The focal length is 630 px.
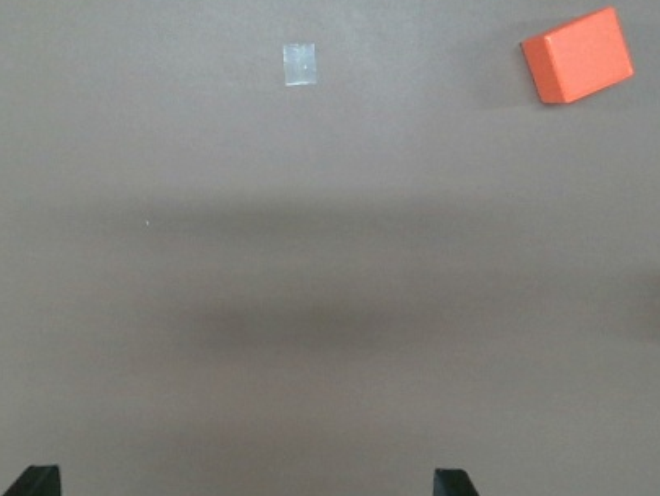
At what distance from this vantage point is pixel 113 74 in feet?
1.54

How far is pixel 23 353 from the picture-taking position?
52.2 cm

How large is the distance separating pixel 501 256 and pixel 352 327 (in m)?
0.13

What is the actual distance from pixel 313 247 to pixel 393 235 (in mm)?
64

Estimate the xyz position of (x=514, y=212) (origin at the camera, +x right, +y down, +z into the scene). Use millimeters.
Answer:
(145, -28, 508)

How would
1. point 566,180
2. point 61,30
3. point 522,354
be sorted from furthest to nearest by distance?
1. point 522,354
2. point 566,180
3. point 61,30

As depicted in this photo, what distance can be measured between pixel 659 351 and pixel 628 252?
9.2 centimetres

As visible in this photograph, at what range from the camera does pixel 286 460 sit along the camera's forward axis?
1.812 ft

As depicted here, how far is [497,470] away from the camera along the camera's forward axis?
0.56m

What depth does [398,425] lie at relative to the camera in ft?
1.80

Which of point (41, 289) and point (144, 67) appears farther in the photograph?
point (41, 289)

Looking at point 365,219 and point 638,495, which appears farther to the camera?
point 638,495

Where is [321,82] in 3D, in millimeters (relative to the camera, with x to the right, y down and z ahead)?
(-7, -125, 479)

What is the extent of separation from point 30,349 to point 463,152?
15.50 inches

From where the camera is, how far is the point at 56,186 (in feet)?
1.61

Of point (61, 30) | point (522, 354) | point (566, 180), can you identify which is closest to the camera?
point (61, 30)

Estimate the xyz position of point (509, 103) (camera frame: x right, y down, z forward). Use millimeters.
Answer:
(135, -110, 488)

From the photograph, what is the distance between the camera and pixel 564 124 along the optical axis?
494 millimetres

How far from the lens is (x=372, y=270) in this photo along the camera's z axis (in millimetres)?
516

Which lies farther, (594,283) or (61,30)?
(594,283)

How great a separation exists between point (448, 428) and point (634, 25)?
0.35m

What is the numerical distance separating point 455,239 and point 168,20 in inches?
10.95

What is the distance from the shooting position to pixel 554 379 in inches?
21.38
